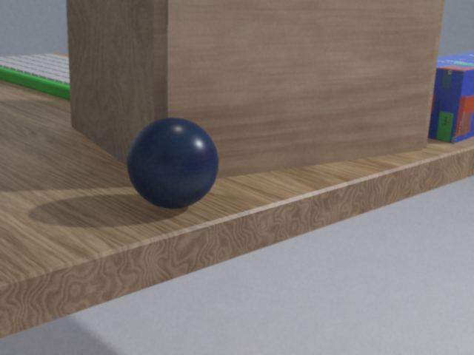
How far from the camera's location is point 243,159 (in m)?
0.48

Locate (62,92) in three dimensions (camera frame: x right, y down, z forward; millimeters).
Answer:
(-196, -95, 739)

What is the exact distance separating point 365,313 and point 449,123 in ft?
4.02

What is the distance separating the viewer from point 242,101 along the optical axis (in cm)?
46.9

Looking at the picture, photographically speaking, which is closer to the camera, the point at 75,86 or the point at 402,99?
the point at 402,99

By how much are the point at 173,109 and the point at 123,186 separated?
0.06 metres

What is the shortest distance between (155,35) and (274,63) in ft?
0.31

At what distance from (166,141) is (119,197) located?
0.07 meters

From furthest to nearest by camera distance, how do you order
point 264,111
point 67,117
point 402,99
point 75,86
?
point 67,117
point 75,86
point 402,99
point 264,111

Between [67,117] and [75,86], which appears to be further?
[67,117]

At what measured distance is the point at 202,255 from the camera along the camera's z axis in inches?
15.56

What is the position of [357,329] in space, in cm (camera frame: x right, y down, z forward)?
(30.5, 38.5, 166.6)

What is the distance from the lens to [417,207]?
2.57 m

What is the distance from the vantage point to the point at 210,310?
1.74 meters

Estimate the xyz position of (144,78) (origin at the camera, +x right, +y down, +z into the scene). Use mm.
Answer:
(-63, -68, 448)

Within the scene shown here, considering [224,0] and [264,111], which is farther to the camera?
[264,111]

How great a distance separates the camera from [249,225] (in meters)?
0.42

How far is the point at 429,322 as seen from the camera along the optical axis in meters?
1.72

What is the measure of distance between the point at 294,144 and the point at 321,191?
57 millimetres

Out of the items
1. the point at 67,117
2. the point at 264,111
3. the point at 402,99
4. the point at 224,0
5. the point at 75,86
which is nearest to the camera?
the point at 224,0

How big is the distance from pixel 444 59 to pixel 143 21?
13.75 inches

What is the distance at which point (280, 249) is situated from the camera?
2.13m

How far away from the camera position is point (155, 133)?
388mm
